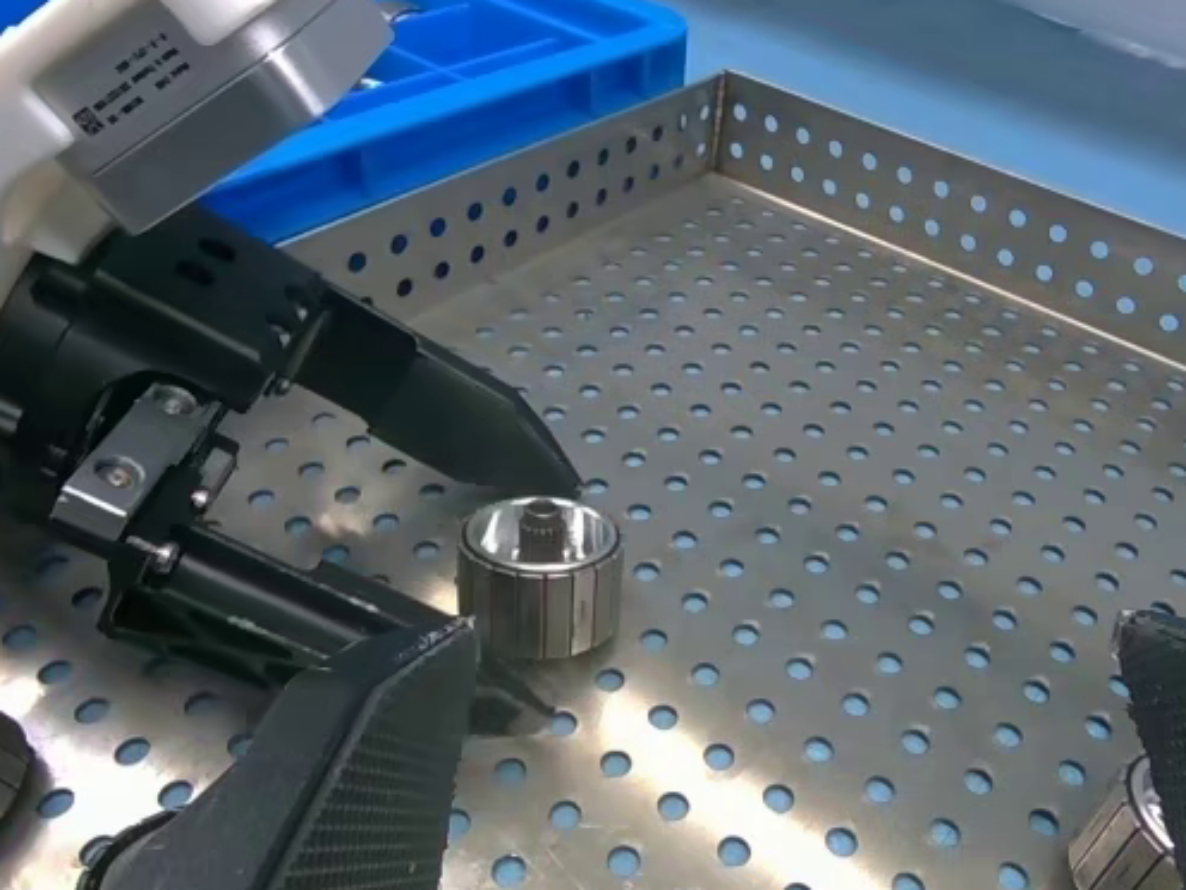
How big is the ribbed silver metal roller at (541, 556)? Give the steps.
Real span ≈ 3.9 cm
Opposite edges: (541, 498), (541, 659)
Span in pixels = 659 - 498 = 161 px
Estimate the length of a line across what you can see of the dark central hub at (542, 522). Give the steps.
Real span ≈ 1.5 cm
Opposite edges: (542, 501), (542, 561)
Span in pixels = 561 - 501 = 60 px
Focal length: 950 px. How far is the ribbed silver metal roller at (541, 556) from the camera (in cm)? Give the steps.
Depth = focal length × real span / span in pixels = 950 × 3.9 / 161 = 23.0 cm
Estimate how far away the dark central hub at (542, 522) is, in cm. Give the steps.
Depth = focal length × real span / span in pixels = 950 × 1.5 / 60 = 23.8 cm
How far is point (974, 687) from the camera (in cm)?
24.7
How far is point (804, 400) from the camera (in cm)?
33.0
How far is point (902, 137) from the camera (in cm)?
39.6
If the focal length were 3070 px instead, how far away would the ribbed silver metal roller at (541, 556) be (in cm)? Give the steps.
Depth = focal length × real span / span in pixels = 3070 × 3.9 / 161 = 74.4 cm
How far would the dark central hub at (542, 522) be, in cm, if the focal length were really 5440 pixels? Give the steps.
Depth = focal length × real span / span in pixels = 5440 × 1.5 / 60 = 136.0 cm
